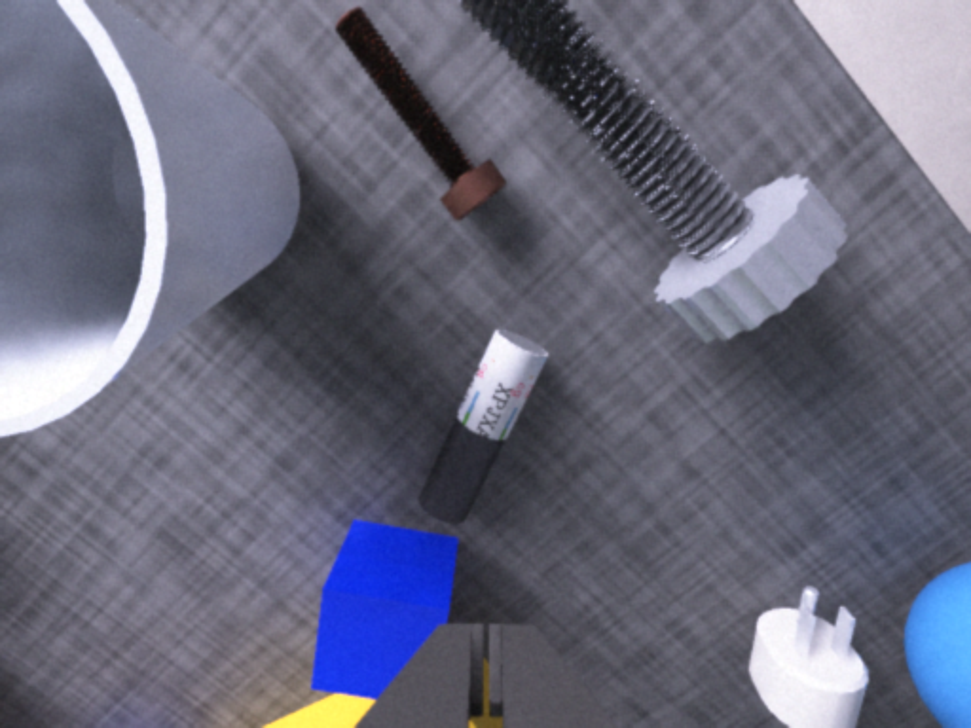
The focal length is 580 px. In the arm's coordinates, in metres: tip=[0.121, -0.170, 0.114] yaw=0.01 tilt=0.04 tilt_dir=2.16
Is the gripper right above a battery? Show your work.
Battery: at (482, 425)
Going straight down, the gripper lands at: (492, 464)
Error right in the picture ~ -0.004 m
Error up in the picture ~ 0.016 m
Picture right, in the arm's axes = (cos(yaw), sin(yaw)) = (cos(0.01), sin(0.01)) = (1.000, 0.010)
Picture up, in the arm's axes = (-sin(yaw), cos(yaw)) = (-0.010, 1.000)
Move = error right * picture right + error up * picture up = -0.004 * (1.000, 0.010) + 0.016 * (-0.010, 1.000) = (-0.004, 0.016) m
New position = tip + move = (0.121, -0.170) + (-0.004, 0.016) = (0.117, -0.154) m
Distance to move = sqrt((-0.004)**2 + 0.016**2) = 0.016 m
Lined up (within 0.02 m)? 0.016 < 0.02, so yes
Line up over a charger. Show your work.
Charger: at (805, 670)
Going straight down, the gripper lands at: (492, 464)
Error right in the picture ~ 0.102 m
Error up in the picture ~ -0.063 m
Picture right, in the arm's axes = (cos(yaw), sin(yaw)) = (cos(0.01), sin(0.01)) = (1.000, 0.010)
Picture up, in the arm's axes = (-sin(yaw), cos(yaw)) = (-0.010, 1.000)
Move = error right * picture right + error up * picture up = 0.102 * (1.000, 0.010) + (-0.063) * (-0.010, 1.000) = (0.103, -0.062) m
New position = tip + move = (0.121, -0.170) + (0.103, -0.062) = (0.224, -0.232) m
Distance to move = sqrt(0.103**2 + (-0.062)**2) = 0.120 m
Lined up to begin with (within 0.02 m)? 0.120 >= 0.02, so no
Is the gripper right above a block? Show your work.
Block: at (380, 605)
Going straight down, the gripper lands at: (492, 464)
Error right in the picture ~ -0.034 m
Error up in the picture ~ -0.036 m
Picture right, in the arm's axes = (cos(yaw), sin(yaw)) = (cos(0.01), sin(0.01)) = (1.000, 0.010)
Picture up, in the arm's axes = (-sin(yaw), cos(yaw)) = (-0.010, 1.000)
Move = error right * picture right + error up * picture up = -0.034 * (1.000, 0.010) + (-0.036) * (-0.010, 1.000) = (-0.034, -0.036) m
New position = tip + move = (0.121, -0.170) + (-0.034, -0.036) = (0.087, -0.206) m
Distance to move = sqrt((-0.034)**2 + (-0.036)**2) = 0.050 m
Lined up (within 0.02 m)? 0.050 >= 0.02, so no
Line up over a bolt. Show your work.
Bolt: at (677, 186)
Going straight down, the gripper lands at: (492, 464)
Error right in the picture ~ 0.047 m
Error up in the picture ~ 0.088 m
Picture right, in the arm's axes = (cos(yaw), sin(yaw)) = (cos(0.01), sin(0.01)) = (1.000, 0.010)
Picture up, in the arm's axes = (-sin(yaw), cos(yaw)) = (-0.010, 1.000)
Move = error right * picture right + error up * picture up = 0.047 * (1.000, 0.010) + 0.088 * (-0.010, 1.000) = (0.046, 0.088) m
New position = tip + move = (0.121, -0.170) + (0.046, 0.088) = (0.167, -0.082) m
Distance to move = sqrt(0.046**2 + 0.088**2) = 0.099 m
Lined up to begin with (within 0.02 m)? 0.099 >= 0.02, so no
